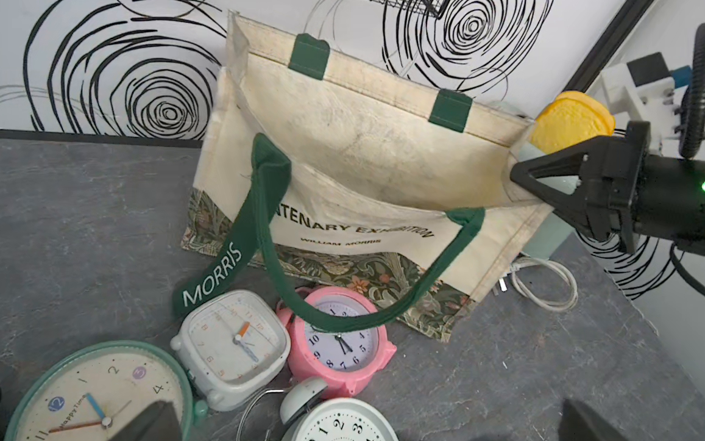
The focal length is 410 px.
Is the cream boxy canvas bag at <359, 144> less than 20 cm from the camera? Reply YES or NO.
NO

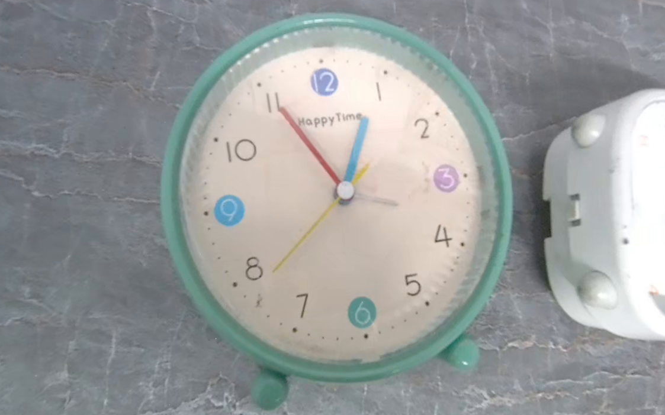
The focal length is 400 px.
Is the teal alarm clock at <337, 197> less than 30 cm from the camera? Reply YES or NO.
YES

